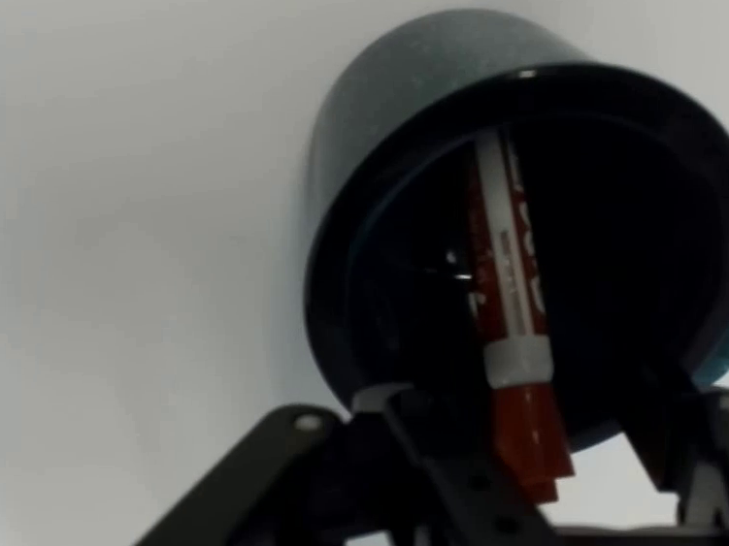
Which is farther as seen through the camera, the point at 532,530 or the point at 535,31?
the point at 535,31

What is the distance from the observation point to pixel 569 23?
0.216 meters

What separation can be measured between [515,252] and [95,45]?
0.133 meters

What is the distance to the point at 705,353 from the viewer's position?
0.172m

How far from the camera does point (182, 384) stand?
0.886 feet

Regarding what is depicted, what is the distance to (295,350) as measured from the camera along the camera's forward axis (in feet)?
0.875

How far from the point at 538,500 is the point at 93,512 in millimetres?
210

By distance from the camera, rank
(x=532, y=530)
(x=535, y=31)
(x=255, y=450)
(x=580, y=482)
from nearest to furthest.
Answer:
(x=532, y=530) < (x=255, y=450) < (x=535, y=31) < (x=580, y=482)

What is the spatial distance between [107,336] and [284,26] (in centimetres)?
12.5

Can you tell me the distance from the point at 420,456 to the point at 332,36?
0.482ft

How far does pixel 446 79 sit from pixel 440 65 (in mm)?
14

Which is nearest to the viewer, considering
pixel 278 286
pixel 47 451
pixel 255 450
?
pixel 255 450

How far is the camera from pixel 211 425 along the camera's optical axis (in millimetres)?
281

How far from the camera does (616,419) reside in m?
0.162

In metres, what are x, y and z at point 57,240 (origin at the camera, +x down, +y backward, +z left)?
(-0.010, -0.238, 0.100)

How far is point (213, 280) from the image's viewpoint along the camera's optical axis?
0.249 metres

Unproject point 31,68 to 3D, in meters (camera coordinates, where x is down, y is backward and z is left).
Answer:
(-0.059, -0.212, 0.095)

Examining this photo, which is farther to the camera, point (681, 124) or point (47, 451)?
point (47, 451)

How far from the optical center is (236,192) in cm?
23.4

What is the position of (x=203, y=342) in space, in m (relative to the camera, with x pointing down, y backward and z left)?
(0.026, -0.262, 0.058)

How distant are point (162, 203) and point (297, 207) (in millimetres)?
43

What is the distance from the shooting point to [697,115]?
0.139 m

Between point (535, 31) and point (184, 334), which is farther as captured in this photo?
point (184, 334)
